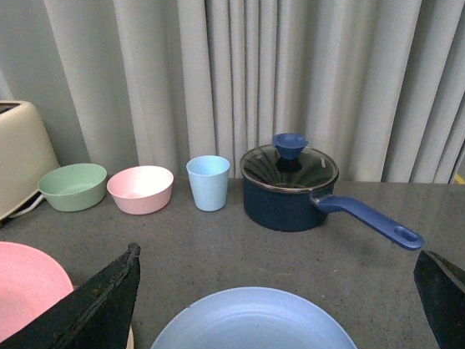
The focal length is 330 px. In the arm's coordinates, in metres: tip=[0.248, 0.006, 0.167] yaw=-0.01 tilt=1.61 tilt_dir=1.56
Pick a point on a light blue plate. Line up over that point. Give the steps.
Light blue plate: at (255, 340)
Where the gripper would land: below the image
Offset right in the image ≈ -0.006 m
Offset up in the image ≈ 0.176 m
Image right, in the arm's axes = (cos(yaw), sin(yaw)) = (cos(-0.01), sin(-0.01)) = (1.000, -0.010)
Image up, in the arm's axes = (-sin(yaw), cos(yaw)) = (0.010, 1.000)
Move = offset right × image right + offset up × image up = -0.006 × (1.000, -0.010) + 0.176 × (0.010, 1.000) = (-0.004, 0.176) m
New position = tip + move = (0.248, 0.006) + (-0.004, 0.176) = (0.244, 0.182) m
Length of the move = √((-0.004)² + 0.176²) = 0.176 m
Lined up before moving (within 0.02 m)? 0.176 ≥ 0.02, so no
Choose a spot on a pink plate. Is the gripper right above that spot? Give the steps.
Pink plate: at (13, 290)
Where the gripper would land: below the image
Offset right in the image ≈ -0.290 m
Offset up in the image ≈ 0.207 m
Image right, in the arm's axes = (cos(yaw), sin(yaw)) = (cos(-0.01), sin(-0.01)) = (1.000, -0.010)
Image up, in the arm's axes = (-sin(yaw), cos(yaw)) = (0.010, 1.000)
Move = offset right × image right + offset up × image up = -0.290 × (1.000, -0.010) + 0.207 × (0.010, 1.000) = (-0.288, 0.210) m
New position = tip + move = (0.248, 0.006) + (-0.288, 0.210) = (-0.040, 0.216) m
Length of the move = √((-0.288)² + 0.210²) = 0.356 m
Lined up (within 0.02 m)? 0.356 ≥ 0.02, so no
